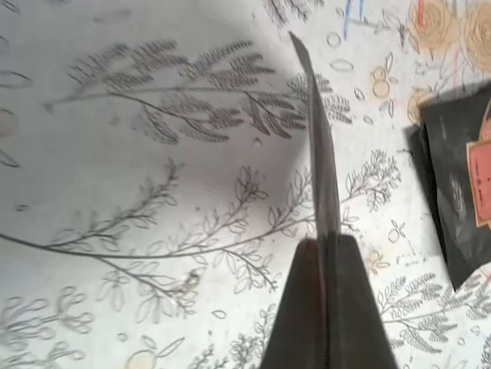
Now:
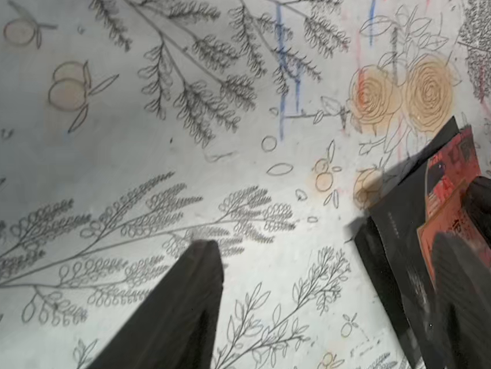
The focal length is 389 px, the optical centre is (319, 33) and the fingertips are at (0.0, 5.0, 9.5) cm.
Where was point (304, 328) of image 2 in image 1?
[354, 218]
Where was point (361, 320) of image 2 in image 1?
[409, 232]
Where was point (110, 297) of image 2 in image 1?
[196, 131]
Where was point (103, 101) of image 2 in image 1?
out of view
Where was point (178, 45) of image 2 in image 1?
out of view
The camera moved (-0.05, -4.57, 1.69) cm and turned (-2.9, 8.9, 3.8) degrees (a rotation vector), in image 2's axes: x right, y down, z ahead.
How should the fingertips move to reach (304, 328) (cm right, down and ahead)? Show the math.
In image 1: (354, 218)
Lens distortion: small
Without the rotation = (354, 218) rotated by (2.9, -8.9, -3.8) degrees = (305, 193)
Shift in y = 193 - 328 = -135 px
Pixels from centre = 193 - 33 = 160 px
Depth = (focal length × move down - pixels from centre × move ahead) / shift = (389 × (-4.57) - 160 × 1.69) / (-135) = (-1777.73 - 270.4) / (-135) = -2048.13 / (-135) = 15.2 cm
Right of the camera ≈ -0.6 cm
Down from the camera ≈ 10.8 cm
Offset = (right, down, depth) - fingertips = (-0.6, 10.8, 15.2) - (0.0, 5.0, 9.5) = (-0.6, 5.8, 5.7) cm
Would the fingertips close on that exact spot? no
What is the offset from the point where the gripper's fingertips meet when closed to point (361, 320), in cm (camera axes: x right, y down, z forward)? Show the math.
In image 1: (409, 232)
Lens distortion: small
Without the rotation = (409, 232) rotated by (2.9, -8.9, -3.8) degrees = (357, 199)
Shift in y = 199 - 320 = -121 px
Pixels from centre = 199 - 33 = 166 px
Depth = (focal length × move down - pixels from centre × move ahead) / shift = (389 × (-4.57) - 166 × 1.69) / (-121) = (-1777.73 - 280.54) / (-121) = -2058.27 / (-121) = 17.0 cm
Right of the camera ≈ 1.8 cm
Down from the camera ≈ 11.7 cm
Offset = (right, down, depth) - fingertips = (1.8, 11.7, 17.0) - (0.0, 5.0, 9.5) = (1.8, 6.7, 7.5) cm
Would the fingertips close on that exact spot? no
